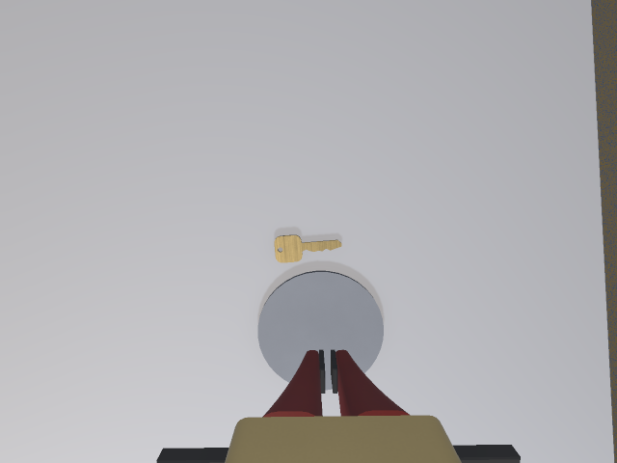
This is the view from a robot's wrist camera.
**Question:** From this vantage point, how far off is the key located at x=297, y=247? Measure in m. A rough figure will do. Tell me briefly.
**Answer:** Around 0.27 m.

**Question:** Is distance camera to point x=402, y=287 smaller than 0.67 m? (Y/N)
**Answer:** Y

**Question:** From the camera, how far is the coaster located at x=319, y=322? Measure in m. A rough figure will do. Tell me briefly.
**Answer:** The depth is 0.28 m.

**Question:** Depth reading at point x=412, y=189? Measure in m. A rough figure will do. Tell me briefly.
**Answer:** Approximately 0.27 m.

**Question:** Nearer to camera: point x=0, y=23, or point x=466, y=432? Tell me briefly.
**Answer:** Point x=0, y=23 is closer to the camera.

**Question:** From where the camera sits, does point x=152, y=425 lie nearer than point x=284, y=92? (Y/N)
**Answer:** N

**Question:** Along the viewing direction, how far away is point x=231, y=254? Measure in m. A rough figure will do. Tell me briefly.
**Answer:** 0.28 m.

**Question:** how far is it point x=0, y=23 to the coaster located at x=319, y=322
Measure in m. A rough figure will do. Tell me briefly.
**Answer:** Looks like 0.32 m.

